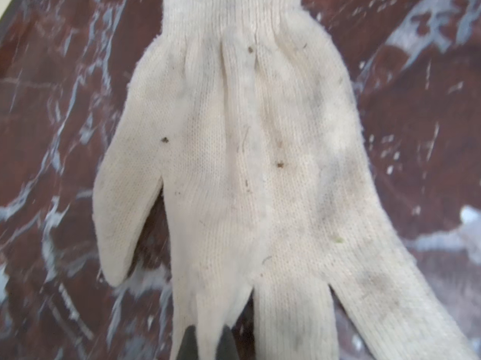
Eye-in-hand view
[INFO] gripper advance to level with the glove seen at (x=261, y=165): 4.0 centimeters
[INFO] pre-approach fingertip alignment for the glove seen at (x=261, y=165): 2.2 centimeters right, then 4.9 centimeters up
